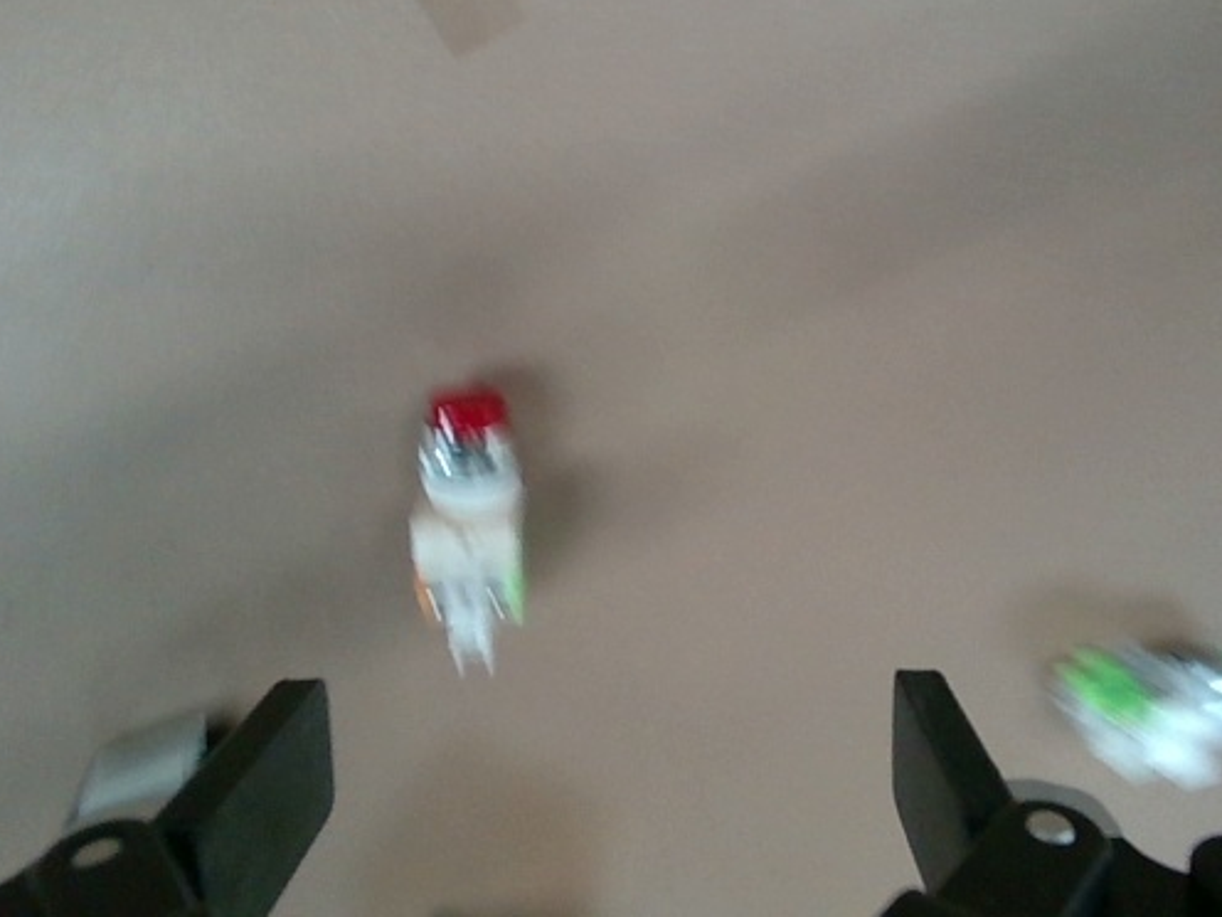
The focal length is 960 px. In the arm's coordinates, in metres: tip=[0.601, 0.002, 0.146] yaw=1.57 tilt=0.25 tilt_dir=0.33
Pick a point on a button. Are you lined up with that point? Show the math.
Button: pixel (466, 526)
Going straight down, the gripper lands at: (604, 377)
Error right in the image ≈ -0.043 m
Error up in the image ≈ -0.035 m
Image right, in the arm's axes = (cos(yaw), sin(yaw)) = (cos(1.57), sin(1.57)) = (0.001, 1.000)
Image up, in the arm's axes = (-sin(yaw), cos(yaw)) = (-1.000, 0.001)
Move = error right * image right + error up * image up = -0.043 * (0.001, 1.000) + (-0.035) * (-1.000, 0.001) = (0.035, -0.043) m
New position = tip + move = (0.601, 0.002) + (0.035, -0.043) = (0.636, -0.041) m
Distance to move = sqrt(0.035^2 + (-0.043)^2) = 0.055 m
Lined up (within 0.02 m)? 0.055 >= 0.02, so no
